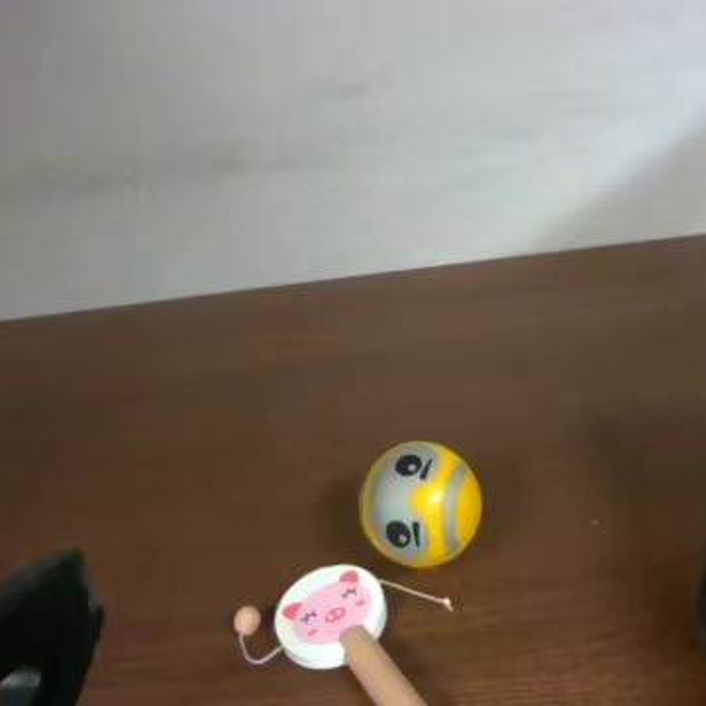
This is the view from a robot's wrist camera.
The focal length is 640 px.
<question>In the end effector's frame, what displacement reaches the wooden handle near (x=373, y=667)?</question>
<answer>left: 12 millimetres, down: 153 millimetres, forward: 103 millimetres</answer>
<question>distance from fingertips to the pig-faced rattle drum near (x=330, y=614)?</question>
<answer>205 millimetres</answer>
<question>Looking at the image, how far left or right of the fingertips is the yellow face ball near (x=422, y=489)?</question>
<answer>right: 8 millimetres</answer>
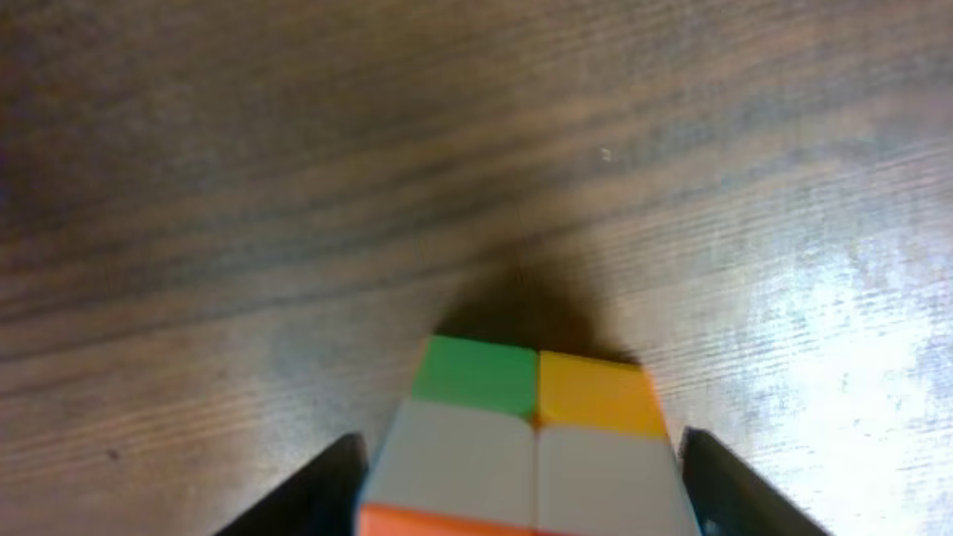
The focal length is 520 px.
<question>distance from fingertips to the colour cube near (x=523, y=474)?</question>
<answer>19 millimetres</answer>
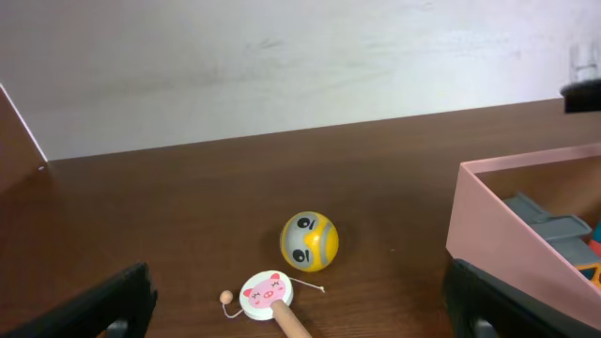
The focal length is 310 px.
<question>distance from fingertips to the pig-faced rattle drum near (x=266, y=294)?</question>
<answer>205 millimetres</answer>
